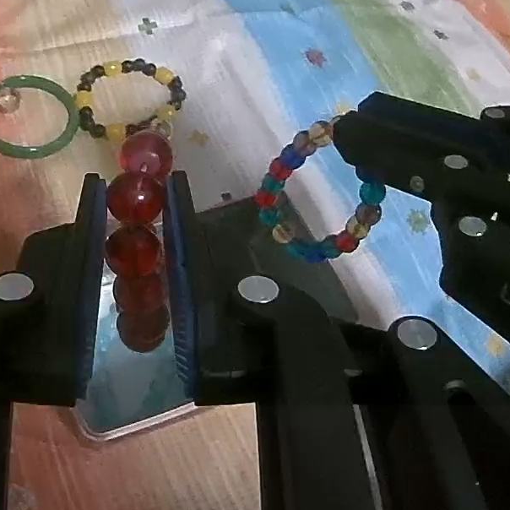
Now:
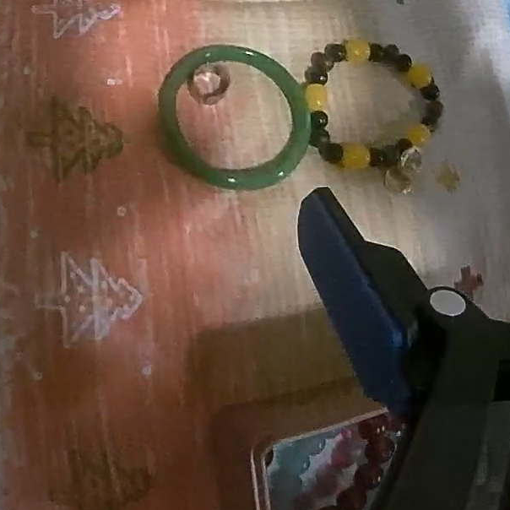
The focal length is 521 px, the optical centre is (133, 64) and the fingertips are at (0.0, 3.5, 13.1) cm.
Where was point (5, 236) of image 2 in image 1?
out of view
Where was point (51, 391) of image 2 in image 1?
out of view
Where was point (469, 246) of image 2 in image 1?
[225, 180]
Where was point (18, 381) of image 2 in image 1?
out of view
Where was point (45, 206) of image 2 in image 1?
out of view
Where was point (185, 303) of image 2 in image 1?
out of view
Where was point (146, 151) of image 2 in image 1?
out of view
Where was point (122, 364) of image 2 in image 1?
out of view
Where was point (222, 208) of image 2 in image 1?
[21, 169]
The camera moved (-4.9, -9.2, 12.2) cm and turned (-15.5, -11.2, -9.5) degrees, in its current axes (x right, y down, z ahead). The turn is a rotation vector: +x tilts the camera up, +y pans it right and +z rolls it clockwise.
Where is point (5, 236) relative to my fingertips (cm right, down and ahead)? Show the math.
Match in image 1: out of view, so can't triangulate
Depth ≈ 19.9 cm
Right of the camera ≈ -5.2 cm
Down from the camera ≈ 7.0 cm
From the fingertips = (right, down, depth) - fingertips = (-5.2, 7.0, 19.9) - (0.0, 3.5, 13.1) = (-5.2, 3.5, 6.8) cm
Would the fingertips close on that exact spot? no
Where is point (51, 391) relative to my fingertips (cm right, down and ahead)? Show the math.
Match in image 1: out of view, so can't triangulate
Depth ≈ 16.9 cm
Right of the camera ≈ -3.1 cm
Down from the camera ≈ 12.5 cm
From the fingertips = (right, down, depth) - fingertips = (-3.1, 12.5, 16.9) - (0.0, 3.5, 13.1) = (-3.1, 9.0, 3.8) cm
Would the fingertips close on that exact spot? no
